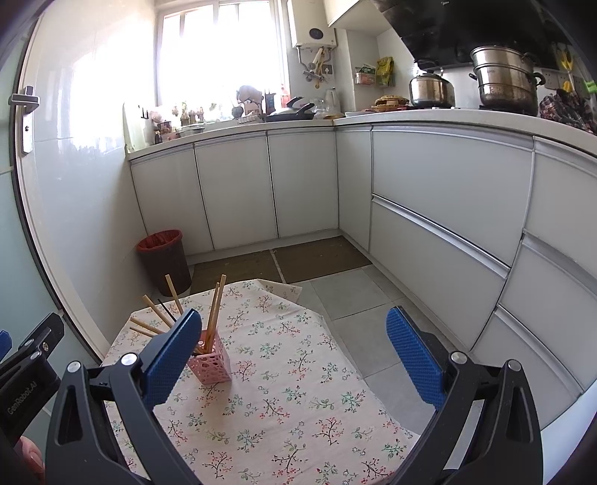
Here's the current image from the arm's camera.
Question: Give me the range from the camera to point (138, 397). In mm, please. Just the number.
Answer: 45

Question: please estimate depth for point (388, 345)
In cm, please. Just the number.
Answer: 73.8

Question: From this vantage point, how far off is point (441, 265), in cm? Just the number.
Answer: 66.1

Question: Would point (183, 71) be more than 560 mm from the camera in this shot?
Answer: Yes

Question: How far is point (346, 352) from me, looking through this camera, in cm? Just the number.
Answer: 74.1

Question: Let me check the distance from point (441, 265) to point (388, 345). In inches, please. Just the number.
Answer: 13.5

